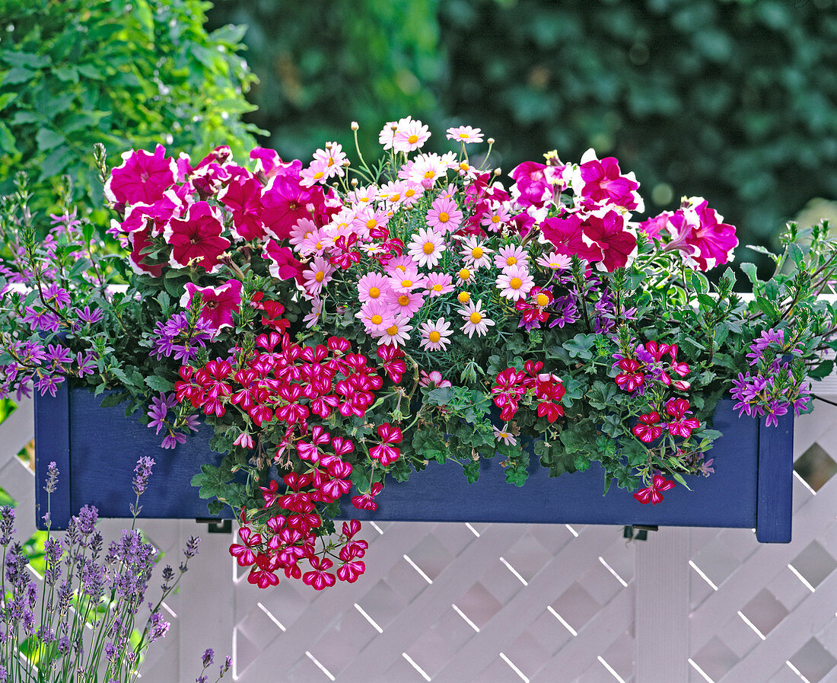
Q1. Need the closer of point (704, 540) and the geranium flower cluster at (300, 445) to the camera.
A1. geranium flower cluster at (300, 445)

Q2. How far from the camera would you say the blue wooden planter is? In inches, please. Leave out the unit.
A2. 47.6

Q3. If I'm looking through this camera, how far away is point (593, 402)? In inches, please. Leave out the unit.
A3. 45.0

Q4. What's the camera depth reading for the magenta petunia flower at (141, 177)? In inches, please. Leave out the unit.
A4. 46.9

